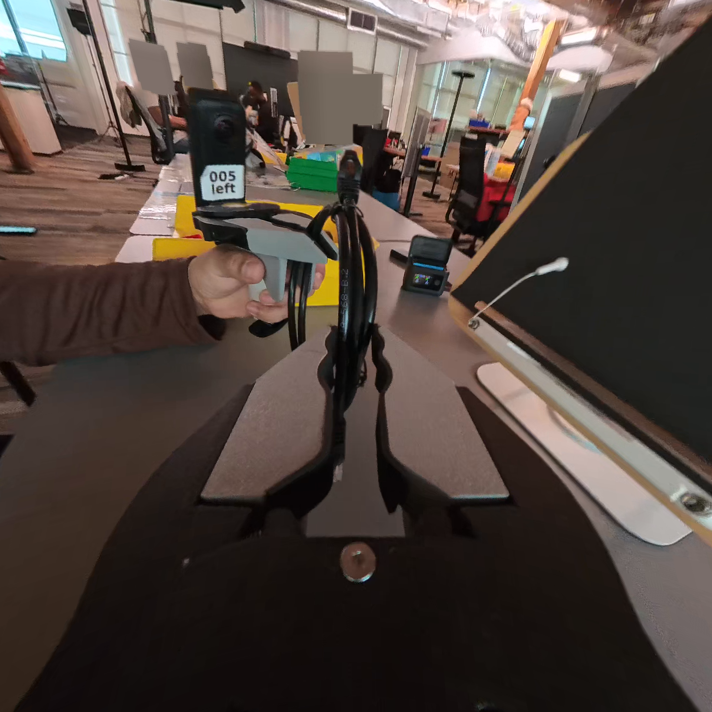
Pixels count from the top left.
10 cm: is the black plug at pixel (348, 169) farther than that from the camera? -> Yep.
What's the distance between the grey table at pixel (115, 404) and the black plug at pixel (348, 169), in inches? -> Roughly 11.5 in.
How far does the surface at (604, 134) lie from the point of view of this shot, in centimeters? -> That's 28.0 cm.
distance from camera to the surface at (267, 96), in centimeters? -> I'd say 425.6 cm.
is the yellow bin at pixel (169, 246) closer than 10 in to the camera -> Nope.
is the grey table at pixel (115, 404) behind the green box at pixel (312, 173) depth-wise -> Nope.
